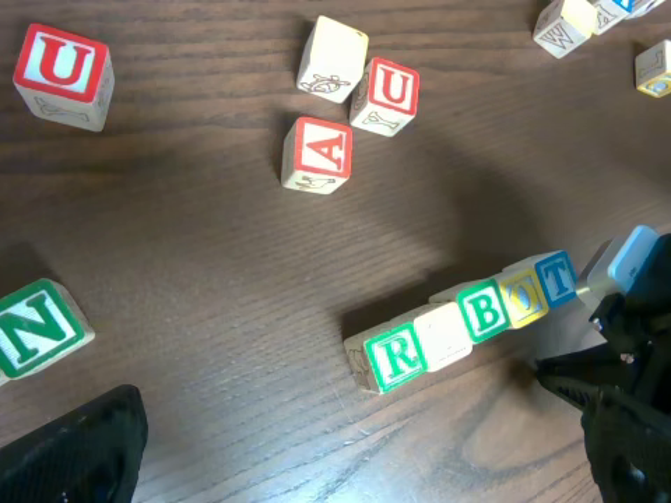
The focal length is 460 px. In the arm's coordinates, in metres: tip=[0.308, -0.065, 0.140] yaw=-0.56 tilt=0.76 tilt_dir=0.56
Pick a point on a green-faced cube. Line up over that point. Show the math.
Green-faced cube: at (30, 329)
Going straight down, the gripper lands at: (244, 375)
Error right in the picture ≈ -0.088 m
Error up in the picture ≈ 0.020 m
Picture right, in the arm's axes = (cos(yaw), sin(yaw)) = (cos(-0.56), sin(-0.56)) = (0.847, -0.531)
Picture up, in the arm's axes = (-sin(yaw), cos(yaw)) = (0.531, 0.847)
Move = error right · picture right + error up · picture up = -0.088 · (0.847, -0.531) + 0.020 · (0.531, 0.847) = (-0.064, 0.064) m
Target = tip + move = (0.308, -0.065) + (-0.064, 0.064) = (0.244, -0.001) m
Distance to move = √((-0.064)² + 0.064²) = 0.091 m
Lined up to begin with (within 0.02 m)? 0.091 ≥ 0.02, so no
